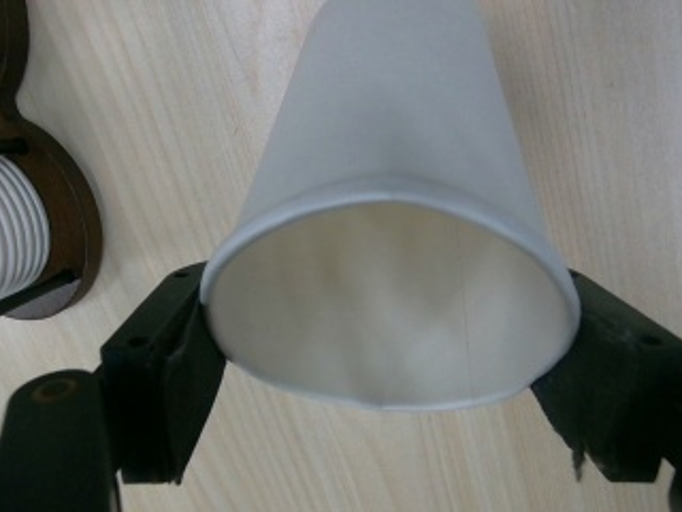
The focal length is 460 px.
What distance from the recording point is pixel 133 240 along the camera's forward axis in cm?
22.2

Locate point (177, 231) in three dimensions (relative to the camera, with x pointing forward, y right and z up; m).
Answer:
(0.214, -0.076, 0.011)

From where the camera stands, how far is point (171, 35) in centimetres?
18.7

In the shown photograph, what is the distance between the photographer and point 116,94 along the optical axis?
20.0 cm

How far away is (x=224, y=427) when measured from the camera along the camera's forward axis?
9.64 inches

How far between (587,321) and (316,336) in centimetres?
4.5

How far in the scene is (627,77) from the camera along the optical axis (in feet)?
0.508

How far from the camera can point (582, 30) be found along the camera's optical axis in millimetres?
154

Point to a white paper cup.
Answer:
[393, 214]

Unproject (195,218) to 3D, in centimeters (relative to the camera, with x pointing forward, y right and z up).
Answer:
(21.0, -6.7, 1.7)

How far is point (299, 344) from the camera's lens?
3.37 inches

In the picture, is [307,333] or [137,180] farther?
[137,180]

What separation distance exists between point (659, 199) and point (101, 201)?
0.770ft

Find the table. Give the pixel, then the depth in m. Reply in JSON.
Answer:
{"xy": [648, 129], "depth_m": 0.158}

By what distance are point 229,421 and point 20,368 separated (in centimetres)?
13.6

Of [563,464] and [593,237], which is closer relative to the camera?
[593,237]

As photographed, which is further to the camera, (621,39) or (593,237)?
(593,237)

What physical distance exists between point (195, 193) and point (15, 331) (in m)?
0.151

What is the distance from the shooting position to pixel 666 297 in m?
0.173
